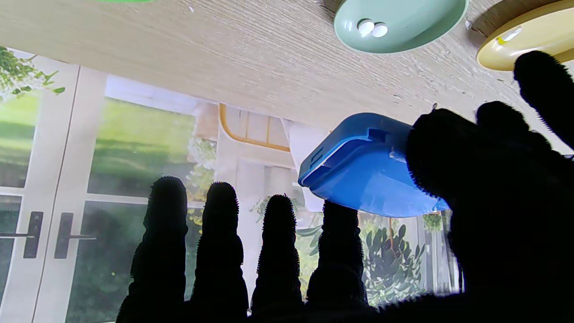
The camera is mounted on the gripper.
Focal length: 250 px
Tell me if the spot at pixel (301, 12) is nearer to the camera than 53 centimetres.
Yes

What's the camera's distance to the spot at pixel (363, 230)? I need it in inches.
26.0 inches

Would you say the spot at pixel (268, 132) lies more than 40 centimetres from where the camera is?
Yes

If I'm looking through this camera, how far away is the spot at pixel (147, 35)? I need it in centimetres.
29.2 centimetres

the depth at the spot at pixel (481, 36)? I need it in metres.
0.250 metres

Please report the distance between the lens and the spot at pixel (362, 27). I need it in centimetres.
23.7 centimetres

